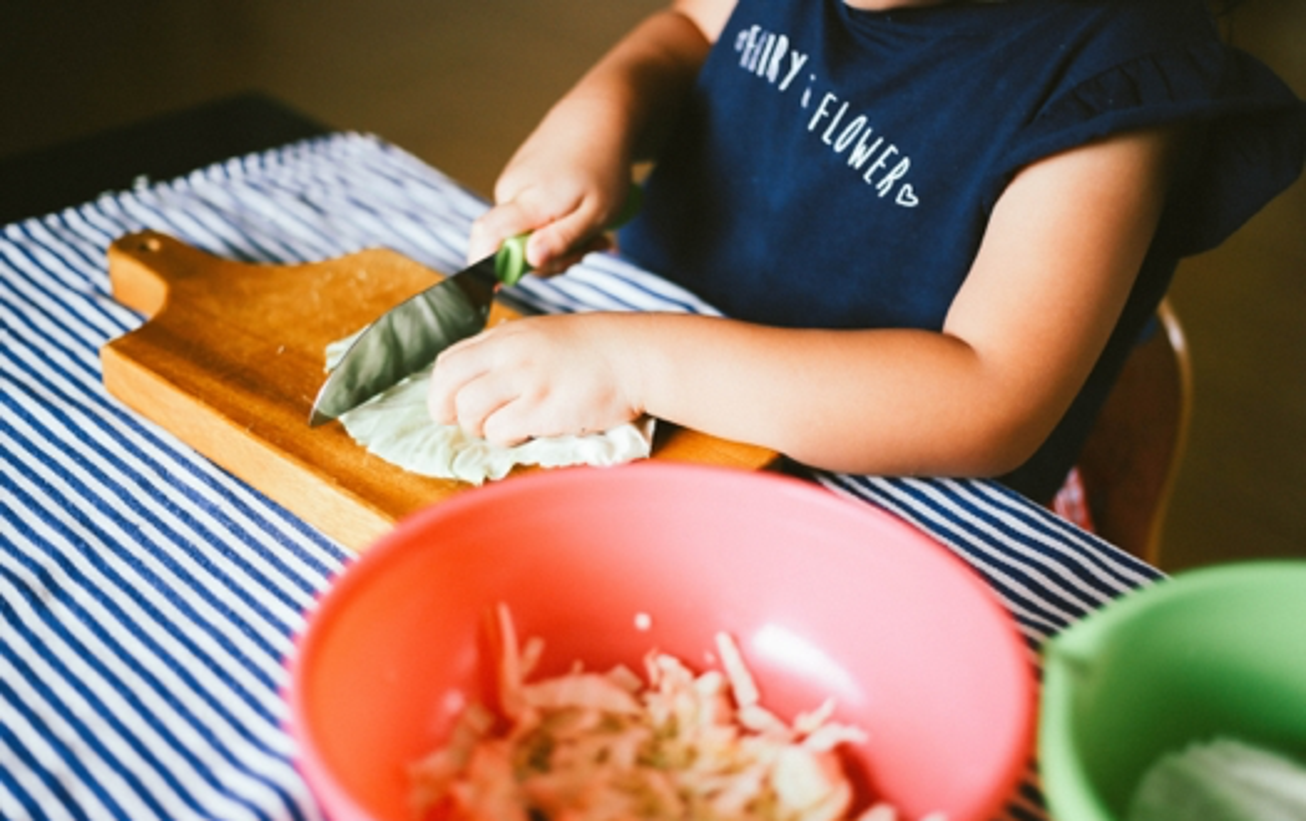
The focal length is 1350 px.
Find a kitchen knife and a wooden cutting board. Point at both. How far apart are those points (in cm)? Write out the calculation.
Kitchen knife: pixel (426, 327), depth ≈ 57.9 cm
Wooden cutting board: pixel (274, 376), depth ≈ 57.6 cm
Offset in the image plane ≈ 6.8 cm
Depth offset = 57.9 - 57.6 = 0.3 cm
Total distance = √(offset in the image plane² + depth offset²) = √(6.8² + 0.3²) = 6.8 cm
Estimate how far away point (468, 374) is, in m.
0.54
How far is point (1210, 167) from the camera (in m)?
0.60
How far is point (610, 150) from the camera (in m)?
0.71
